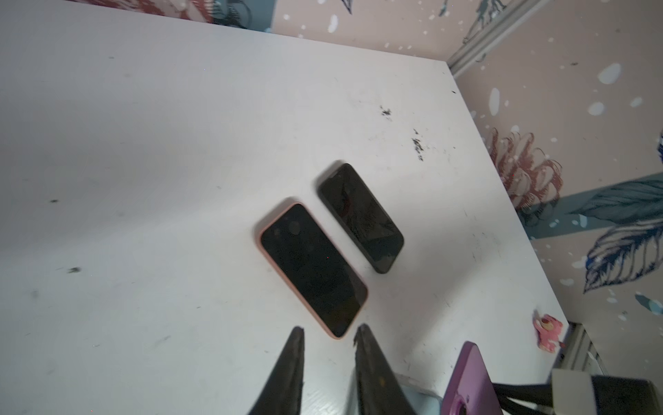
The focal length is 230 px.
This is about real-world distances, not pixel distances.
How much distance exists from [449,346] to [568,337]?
1.509ft

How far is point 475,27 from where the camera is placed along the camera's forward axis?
1.906 ft

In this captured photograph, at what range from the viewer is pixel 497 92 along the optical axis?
62.6 cm

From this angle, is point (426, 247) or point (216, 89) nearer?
point (216, 89)

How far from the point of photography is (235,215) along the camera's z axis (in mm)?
259

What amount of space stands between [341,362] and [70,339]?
241mm

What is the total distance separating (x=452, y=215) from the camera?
1.502 ft

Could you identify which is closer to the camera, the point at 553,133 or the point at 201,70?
the point at 201,70

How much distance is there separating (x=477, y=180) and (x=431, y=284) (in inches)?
12.04

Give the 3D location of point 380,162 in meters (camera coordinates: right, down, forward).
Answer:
(0.086, -0.065, 0.400)

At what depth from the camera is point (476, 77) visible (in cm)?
65.7

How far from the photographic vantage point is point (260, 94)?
0.322 metres

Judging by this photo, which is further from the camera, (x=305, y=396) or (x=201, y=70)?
(x=201, y=70)

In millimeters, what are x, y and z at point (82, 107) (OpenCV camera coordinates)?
(-234, -83, 220)

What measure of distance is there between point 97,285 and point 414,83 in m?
0.607

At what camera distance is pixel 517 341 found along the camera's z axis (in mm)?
443

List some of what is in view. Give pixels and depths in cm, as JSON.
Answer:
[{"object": "black phone", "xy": [359, 217], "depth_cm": 33.2}, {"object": "coral-cased phone", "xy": [311, 269], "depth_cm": 27.3}, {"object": "phone case", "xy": [420, 394], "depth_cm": 30.6}]

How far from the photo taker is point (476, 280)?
1.431 feet
